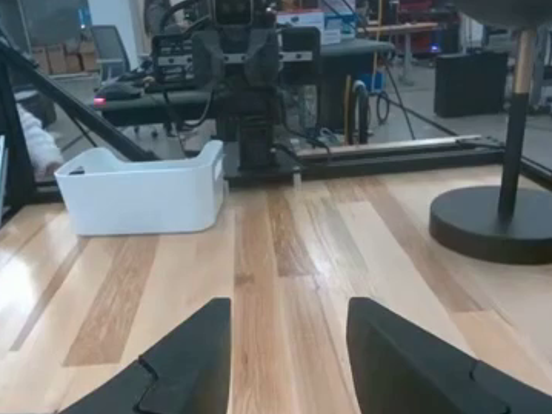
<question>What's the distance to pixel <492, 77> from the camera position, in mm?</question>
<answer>4515 mm</answer>
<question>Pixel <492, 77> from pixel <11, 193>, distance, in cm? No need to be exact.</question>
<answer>457 cm</answer>
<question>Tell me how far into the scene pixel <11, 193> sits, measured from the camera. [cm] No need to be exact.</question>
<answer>71 cm</answer>
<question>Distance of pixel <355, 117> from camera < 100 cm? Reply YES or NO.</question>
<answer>NO</answer>
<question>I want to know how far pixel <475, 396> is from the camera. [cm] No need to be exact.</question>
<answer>6 cm</answer>
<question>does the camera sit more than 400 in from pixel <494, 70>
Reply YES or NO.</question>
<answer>NO</answer>
